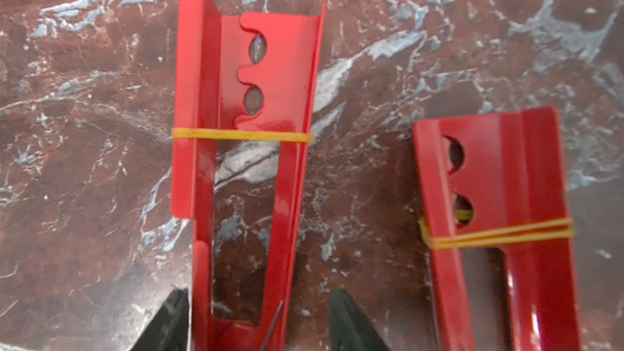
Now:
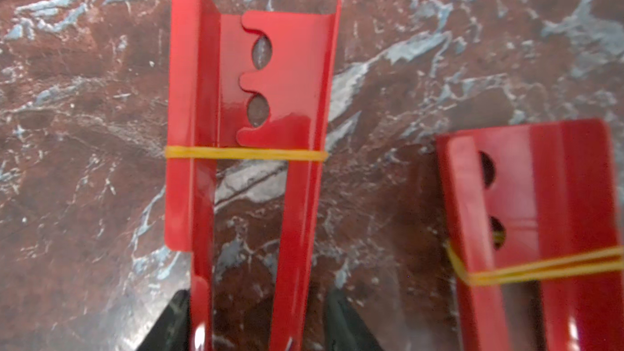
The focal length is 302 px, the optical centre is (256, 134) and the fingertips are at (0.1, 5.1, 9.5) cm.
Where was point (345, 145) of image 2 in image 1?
[331, 132]
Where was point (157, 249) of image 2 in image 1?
[163, 224]
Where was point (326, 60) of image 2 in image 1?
[313, 55]
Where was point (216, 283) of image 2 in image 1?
[215, 255]
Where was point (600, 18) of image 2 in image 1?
[560, 20]
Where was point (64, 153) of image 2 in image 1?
[82, 138]
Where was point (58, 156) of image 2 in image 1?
[76, 141]
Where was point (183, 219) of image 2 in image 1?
[187, 193]
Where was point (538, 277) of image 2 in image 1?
[495, 242]
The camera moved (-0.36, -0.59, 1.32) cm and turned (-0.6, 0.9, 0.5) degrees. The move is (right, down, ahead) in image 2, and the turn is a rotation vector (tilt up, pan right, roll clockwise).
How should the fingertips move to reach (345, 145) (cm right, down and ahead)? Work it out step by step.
Same point in image 1: (331, 132)
Lens distortion: small
With the camera's turn undone = (331, 132) rotated by (0.6, -0.9, -0.5) degrees = (326, 128)
Shift in x = 326 - 345 = -19 px
Pixels from centre = 326 - 256 = 70 px
Depth = (focal length * move right - pixels from centre * move ahead) / shift = (302 * (-0.36) - 70 * 1.32) / (-19) = (-108.72 - 92.4) / (-19) = -201.12 / (-19) = 10.6 cm
Right of the camera = (x - centre x) * depth / focal length = (345 - 256) * 10.6 / 302 = 3.1 cm
Down from the camera = (y - centre y) * depth / focal length = (145 - 134) * 10.6 / 302 = 0.4 cm
Offset = (right, down, depth) - fingertips = (3.1, 0.4, 10.6) - (0.1, 5.1, 9.5) = (3.0, -4.7, 1.1) cm
If I closed now, would that point be between the fingertips? no
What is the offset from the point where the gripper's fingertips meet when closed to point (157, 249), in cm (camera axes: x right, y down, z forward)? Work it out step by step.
Same point in image 1: (163, 224)
Lens distortion: small
With the camera's turn undone = (163, 224) rotated by (0.6, -0.9, -0.5) degrees = (159, 222)
Shift in y = 222 - 249 = -27 px
Pixels from centre = 222 - 134 = 88 px
Depth = (focal length * move down - pixels from centre * move ahead) / shift = (302 * (-0.59) - 88 * 1.32) / (-27) = (-178.18 - 116.16) / (-27) = -294.34 / (-27) = 10.9 cm
Right of the camera ~ -3.6 cm
Down from the camera ~ 3.9 cm
Offset = (right, down, depth) - fingertips = (-3.6, 3.9, 10.9) - (0.1, 5.1, 9.5) = (-3.7, -1.2, 1.4) cm
If I closed now, would that point be between the fingertips? no
